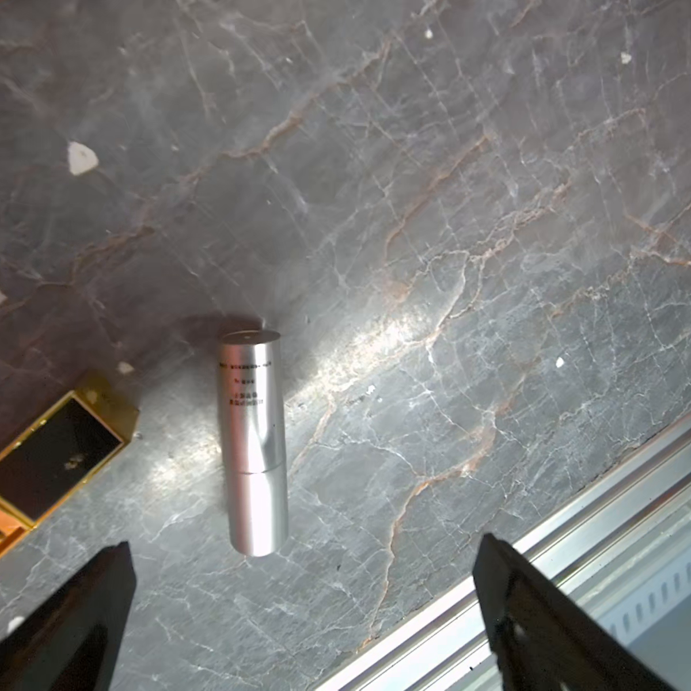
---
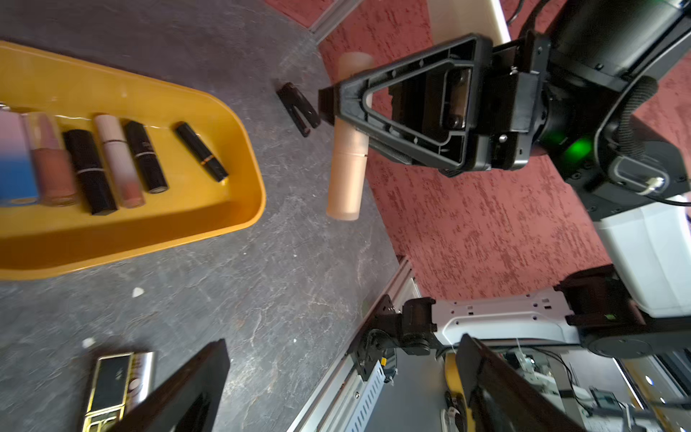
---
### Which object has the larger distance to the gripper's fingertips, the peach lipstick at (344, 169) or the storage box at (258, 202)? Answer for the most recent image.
storage box

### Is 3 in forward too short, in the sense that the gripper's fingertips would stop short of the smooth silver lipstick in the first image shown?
no

